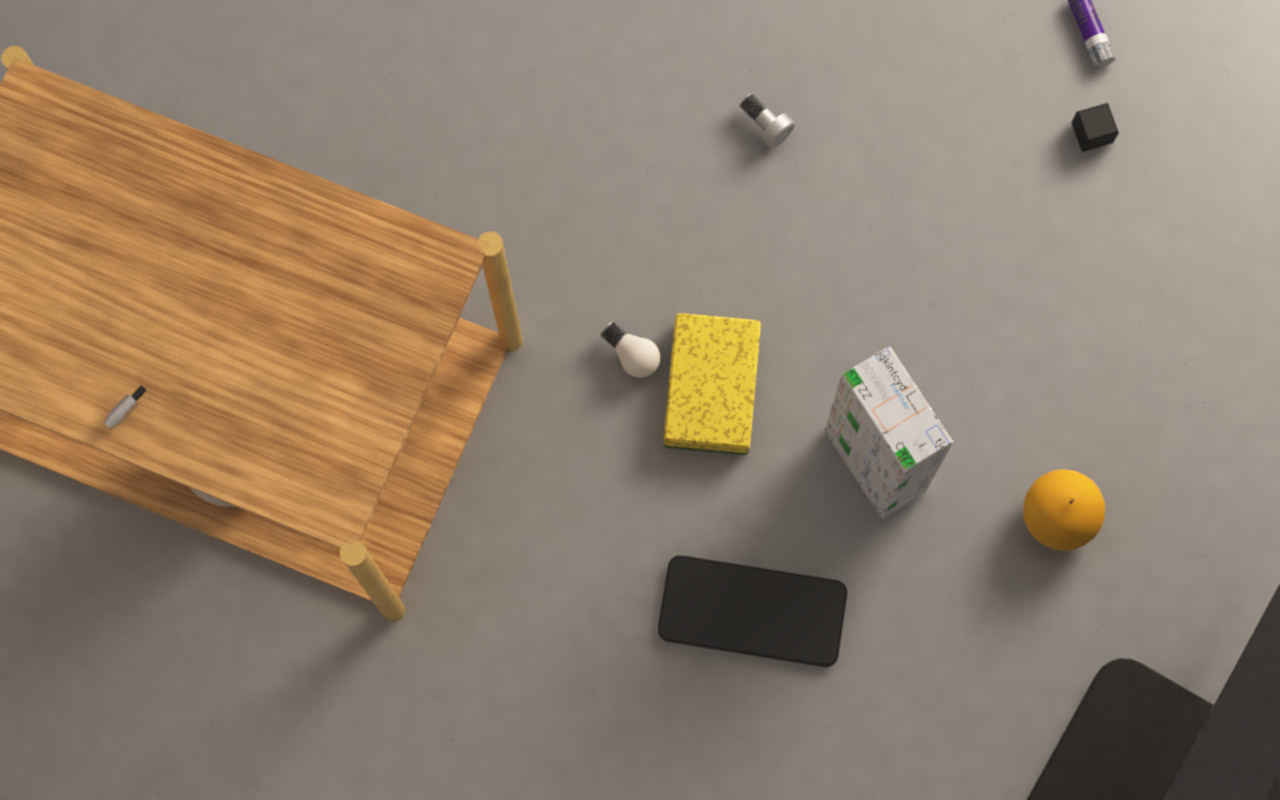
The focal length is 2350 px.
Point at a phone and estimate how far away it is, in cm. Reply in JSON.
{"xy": [752, 611], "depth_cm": 186.4}
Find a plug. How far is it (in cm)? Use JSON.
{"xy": [123, 408], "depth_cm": 163.4}
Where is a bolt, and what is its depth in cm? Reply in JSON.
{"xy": [768, 121], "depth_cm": 194.7}
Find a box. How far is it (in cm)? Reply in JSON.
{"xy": [886, 432], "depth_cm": 171.9}
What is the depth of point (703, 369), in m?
1.891
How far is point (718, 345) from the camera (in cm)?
189.6
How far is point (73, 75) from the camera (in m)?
1.985
